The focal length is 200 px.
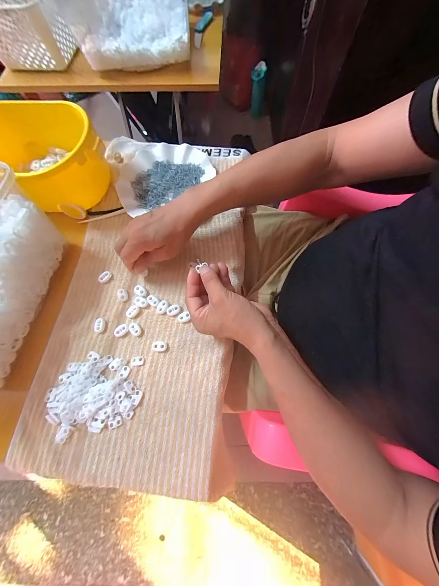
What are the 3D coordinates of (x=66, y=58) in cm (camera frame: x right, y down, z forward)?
(-40.6, -62.1, 53.7)

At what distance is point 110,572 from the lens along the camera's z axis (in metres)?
0.610

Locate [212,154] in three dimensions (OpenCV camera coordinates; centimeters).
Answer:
(-1.4, -29.7, 43.6)

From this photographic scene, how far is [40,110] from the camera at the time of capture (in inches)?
14.10

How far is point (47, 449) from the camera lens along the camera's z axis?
0.273 meters

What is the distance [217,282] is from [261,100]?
1397 mm

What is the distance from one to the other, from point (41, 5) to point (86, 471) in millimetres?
927

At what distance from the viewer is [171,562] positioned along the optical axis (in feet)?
2.058

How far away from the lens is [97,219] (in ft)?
1.250

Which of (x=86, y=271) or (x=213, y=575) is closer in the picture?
(x=86, y=271)

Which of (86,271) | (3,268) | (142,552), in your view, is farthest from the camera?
(142,552)

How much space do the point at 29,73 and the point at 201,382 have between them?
903 mm

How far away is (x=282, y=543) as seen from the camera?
61.0cm

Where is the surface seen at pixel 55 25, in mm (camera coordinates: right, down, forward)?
(-401, -654, 497)

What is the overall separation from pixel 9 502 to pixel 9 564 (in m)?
0.161

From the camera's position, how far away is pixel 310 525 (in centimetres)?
62.2

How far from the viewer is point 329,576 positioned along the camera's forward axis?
1.892ft

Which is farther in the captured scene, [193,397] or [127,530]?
[127,530]

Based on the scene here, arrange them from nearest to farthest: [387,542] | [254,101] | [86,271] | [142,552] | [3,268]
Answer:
1. [387,542]
2. [3,268]
3. [86,271]
4. [142,552]
5. [254,101]

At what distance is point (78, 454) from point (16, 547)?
2.692 ft

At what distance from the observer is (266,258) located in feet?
1.412

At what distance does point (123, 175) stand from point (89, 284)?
0.219m

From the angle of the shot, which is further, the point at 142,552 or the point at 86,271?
the point at 142,552
